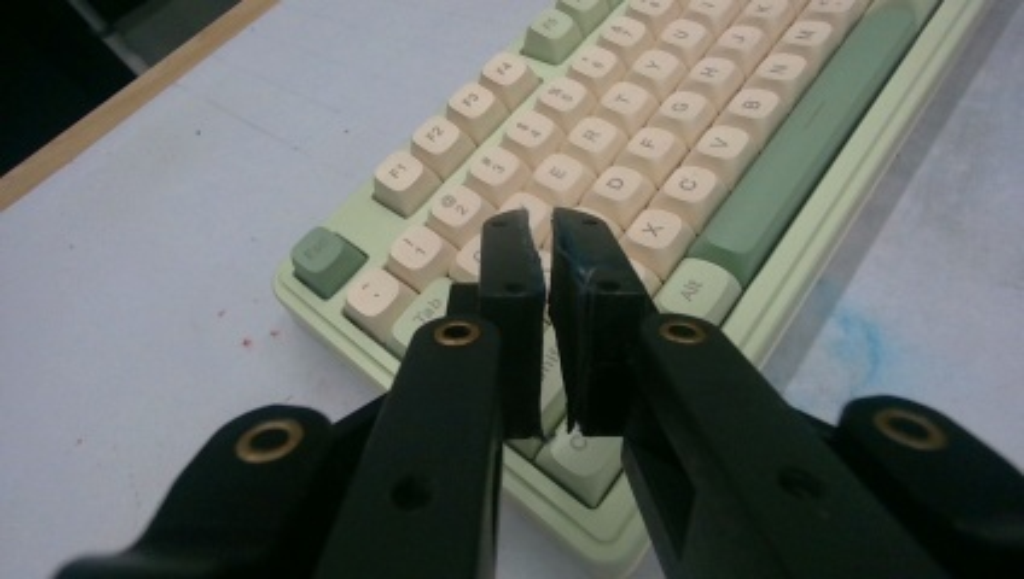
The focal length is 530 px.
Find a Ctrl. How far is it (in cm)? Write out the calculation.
Location: (329, 259)
Edge pixels: (303, 280), (344, 239)
Span in pixels = √((344 - 303)² + (280 - 239)²) = 58 px
Real span ≈ 1.8 cm
Distance from the camera = focal length · real span / span in pixels = 530 · 1.8 / 58 = 16.4 cm
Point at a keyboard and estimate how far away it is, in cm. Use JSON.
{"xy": [701, 119], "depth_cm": 16.8}
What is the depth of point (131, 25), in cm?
130.7
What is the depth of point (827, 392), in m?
0.14
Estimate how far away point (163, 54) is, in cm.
137.9
